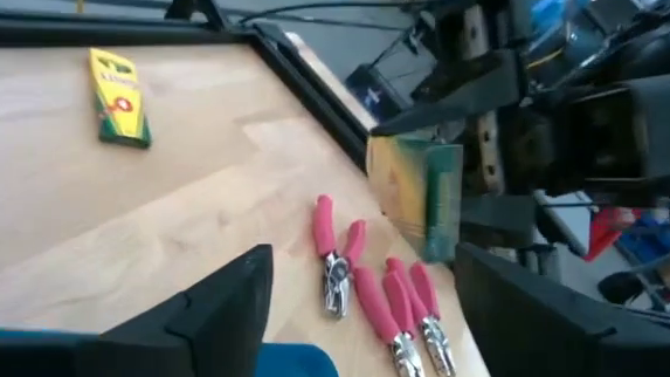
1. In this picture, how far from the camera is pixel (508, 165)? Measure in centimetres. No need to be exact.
22 centimetres
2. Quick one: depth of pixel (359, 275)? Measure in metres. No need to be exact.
0.38 metres
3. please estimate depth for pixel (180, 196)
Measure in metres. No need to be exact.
0.31 metres
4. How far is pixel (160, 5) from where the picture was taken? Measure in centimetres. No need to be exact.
211 centimetres
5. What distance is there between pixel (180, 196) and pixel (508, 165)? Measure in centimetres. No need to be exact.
24 centimetres
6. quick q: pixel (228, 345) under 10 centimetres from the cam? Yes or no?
Yes
